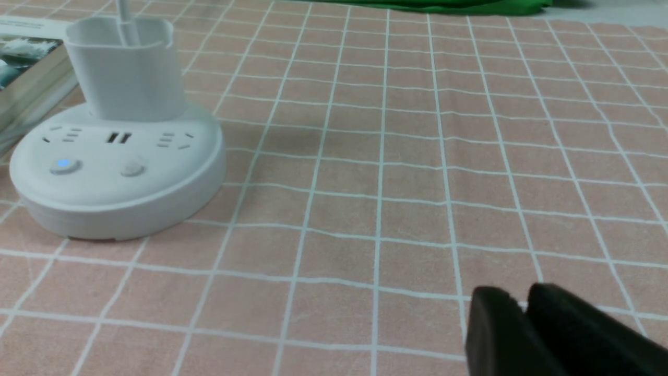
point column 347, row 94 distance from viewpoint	41.8 centimetres
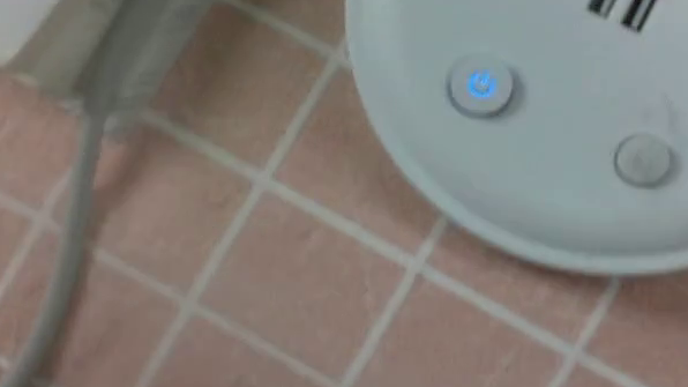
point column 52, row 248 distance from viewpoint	28.7 centimetres
